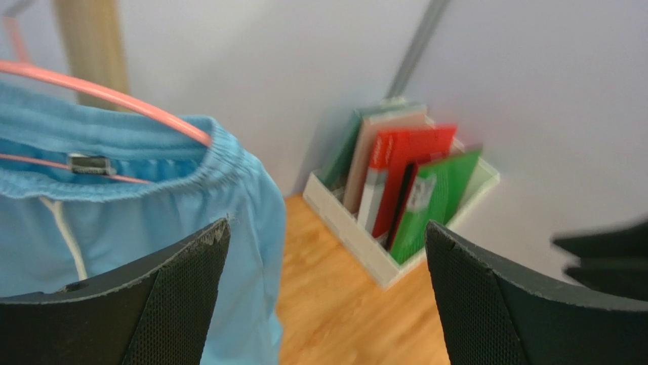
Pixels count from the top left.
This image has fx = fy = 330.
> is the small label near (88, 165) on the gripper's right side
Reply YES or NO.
NO
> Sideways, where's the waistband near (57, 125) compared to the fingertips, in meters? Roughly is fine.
Left: 0.23 m
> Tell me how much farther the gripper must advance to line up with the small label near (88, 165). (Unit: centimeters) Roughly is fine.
12 cm
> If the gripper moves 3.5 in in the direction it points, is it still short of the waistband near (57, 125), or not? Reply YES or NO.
YES
